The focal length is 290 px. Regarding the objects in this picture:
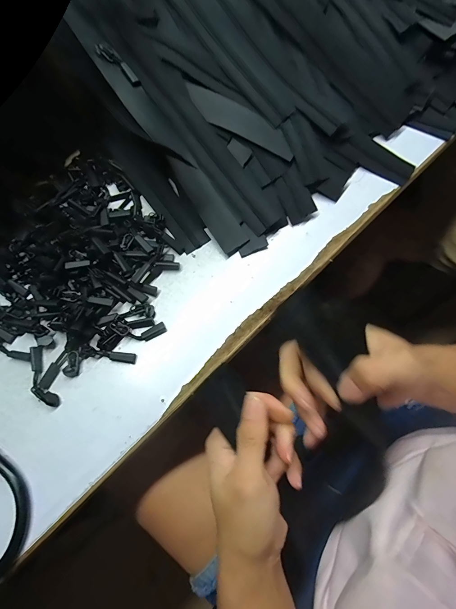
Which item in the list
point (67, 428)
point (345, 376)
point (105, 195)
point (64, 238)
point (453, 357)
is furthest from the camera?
point (105, 195)

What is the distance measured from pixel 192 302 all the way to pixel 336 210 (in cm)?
18.1

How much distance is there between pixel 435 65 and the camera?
330 millimetres

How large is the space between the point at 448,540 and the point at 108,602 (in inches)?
65.67

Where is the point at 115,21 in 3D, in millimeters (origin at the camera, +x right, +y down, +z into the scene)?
(-120, -300, 310)

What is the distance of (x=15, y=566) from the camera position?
23.1 cm

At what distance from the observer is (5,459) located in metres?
0.251

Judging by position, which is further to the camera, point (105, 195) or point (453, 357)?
point (105, 195)

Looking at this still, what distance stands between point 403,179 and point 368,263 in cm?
37.5

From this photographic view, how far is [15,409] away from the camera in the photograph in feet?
0.874

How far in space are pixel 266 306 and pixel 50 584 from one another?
1526mm

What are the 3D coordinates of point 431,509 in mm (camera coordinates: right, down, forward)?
(137, 137, 196)

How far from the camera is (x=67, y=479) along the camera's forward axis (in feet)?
0.817

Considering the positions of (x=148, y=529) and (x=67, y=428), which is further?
(x=148, y=529)

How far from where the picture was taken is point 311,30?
1.023 feet

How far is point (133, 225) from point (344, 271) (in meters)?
0.539

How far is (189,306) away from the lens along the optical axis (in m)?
0.289

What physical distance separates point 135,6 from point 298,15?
6.67 inches

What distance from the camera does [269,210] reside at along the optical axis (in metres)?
0.301

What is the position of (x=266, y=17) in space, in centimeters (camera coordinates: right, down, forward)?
(4.1, -30.0, 30.6)

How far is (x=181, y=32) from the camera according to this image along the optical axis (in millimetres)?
296

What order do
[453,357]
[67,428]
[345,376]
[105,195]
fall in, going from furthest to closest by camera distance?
[105,195] → [67,428] → [453,357] → [345,376]
